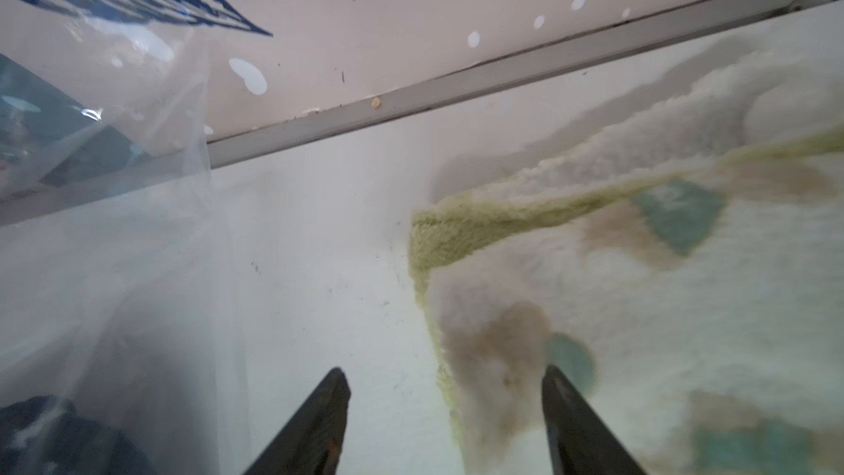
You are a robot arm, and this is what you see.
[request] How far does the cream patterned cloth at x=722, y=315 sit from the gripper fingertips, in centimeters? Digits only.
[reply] 10.3
